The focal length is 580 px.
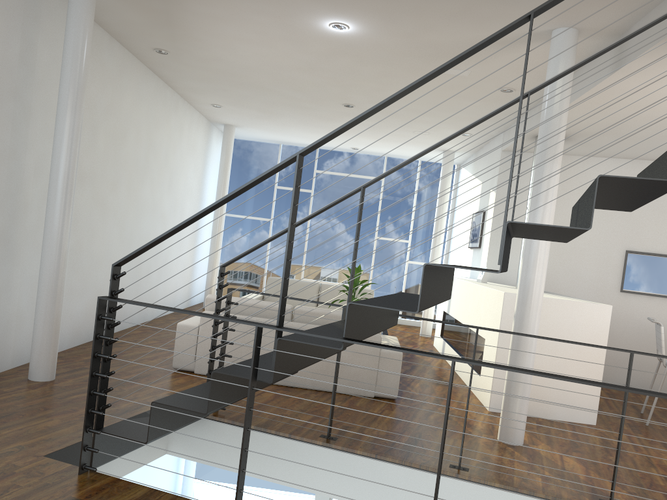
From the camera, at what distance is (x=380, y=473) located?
2.90m

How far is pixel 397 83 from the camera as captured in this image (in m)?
4.74

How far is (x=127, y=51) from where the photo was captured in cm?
475

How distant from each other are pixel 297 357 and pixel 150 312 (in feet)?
13.7

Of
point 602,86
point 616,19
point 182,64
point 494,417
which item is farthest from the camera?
point 182,64

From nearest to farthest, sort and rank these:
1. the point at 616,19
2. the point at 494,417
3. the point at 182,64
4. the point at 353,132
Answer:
the point at 616,19, the point at 494,417, the point at 182,64, the point at 353,132

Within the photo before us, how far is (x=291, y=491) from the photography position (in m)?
8.48

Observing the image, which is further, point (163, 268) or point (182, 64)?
point (163, 268)

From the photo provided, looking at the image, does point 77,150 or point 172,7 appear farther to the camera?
point 172,7

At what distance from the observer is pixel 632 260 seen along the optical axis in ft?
18.5

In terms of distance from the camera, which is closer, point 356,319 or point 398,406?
point 356,319

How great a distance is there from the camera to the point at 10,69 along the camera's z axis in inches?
128

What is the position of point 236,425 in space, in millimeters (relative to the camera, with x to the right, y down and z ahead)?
(-530, 878, 3162)

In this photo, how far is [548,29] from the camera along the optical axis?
3.32m

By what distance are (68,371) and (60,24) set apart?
88.1 inches

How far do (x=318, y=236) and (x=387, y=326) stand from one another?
5.90 metres

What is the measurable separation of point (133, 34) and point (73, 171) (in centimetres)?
147

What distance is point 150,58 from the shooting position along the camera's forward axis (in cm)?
491

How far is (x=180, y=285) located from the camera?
7027mm

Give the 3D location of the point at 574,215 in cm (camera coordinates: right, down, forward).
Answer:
(102, -21, 246)

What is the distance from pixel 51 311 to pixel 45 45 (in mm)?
1644

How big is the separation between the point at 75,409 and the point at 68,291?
147cm

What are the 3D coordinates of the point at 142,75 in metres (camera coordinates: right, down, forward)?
(-1.69, -1.68, 5.11)
